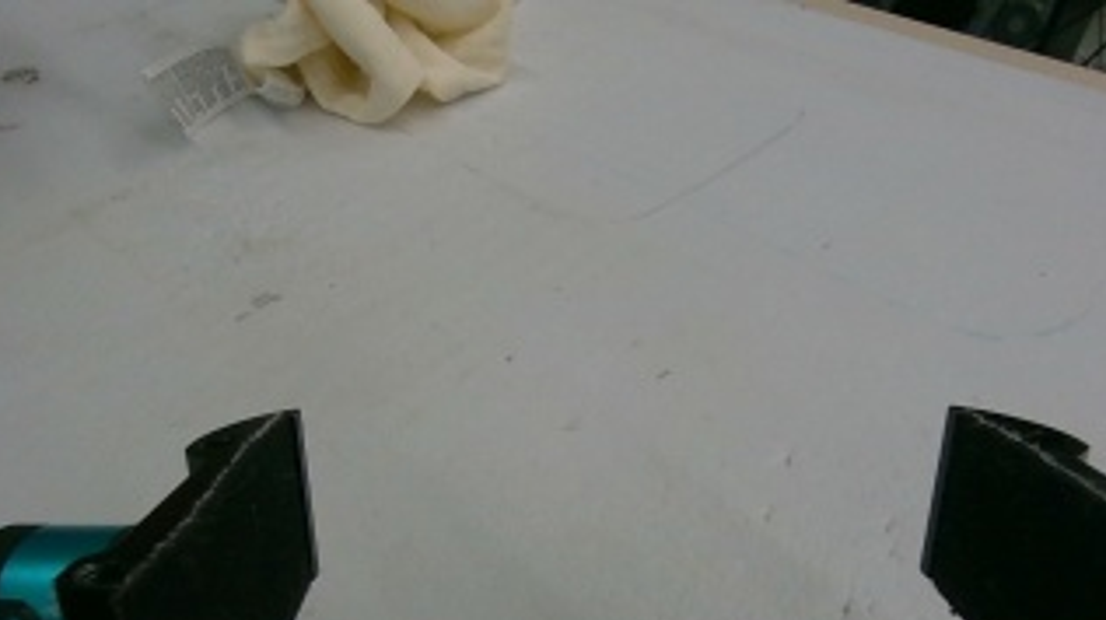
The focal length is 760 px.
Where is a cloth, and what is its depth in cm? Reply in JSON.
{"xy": [362, 54], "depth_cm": 30.0}
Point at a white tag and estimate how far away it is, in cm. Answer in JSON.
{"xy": [197, 78], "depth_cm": 31.2}
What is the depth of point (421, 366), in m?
0.215
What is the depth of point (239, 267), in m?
0.249
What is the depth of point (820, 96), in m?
0.329
